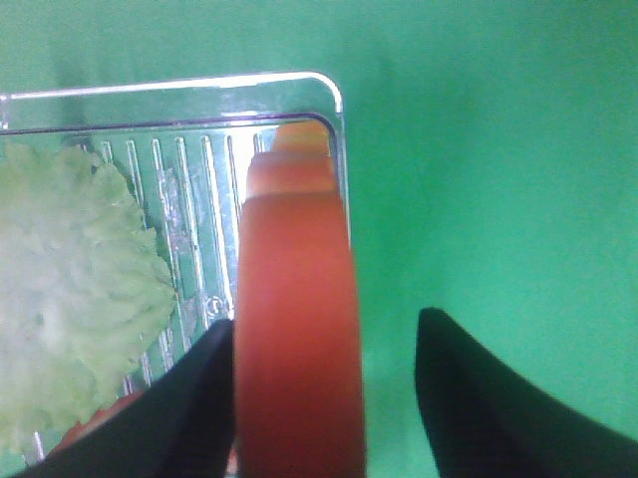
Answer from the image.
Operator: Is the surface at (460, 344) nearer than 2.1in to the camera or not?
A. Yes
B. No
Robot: B
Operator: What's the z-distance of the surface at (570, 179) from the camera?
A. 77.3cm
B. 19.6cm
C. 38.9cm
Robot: B
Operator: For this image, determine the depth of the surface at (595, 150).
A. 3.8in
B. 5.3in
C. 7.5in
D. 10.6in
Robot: C
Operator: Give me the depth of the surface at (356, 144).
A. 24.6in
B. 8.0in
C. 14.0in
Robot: B
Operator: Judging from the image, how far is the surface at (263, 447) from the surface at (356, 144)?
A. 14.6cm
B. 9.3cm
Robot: A
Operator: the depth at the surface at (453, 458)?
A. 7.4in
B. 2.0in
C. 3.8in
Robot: C
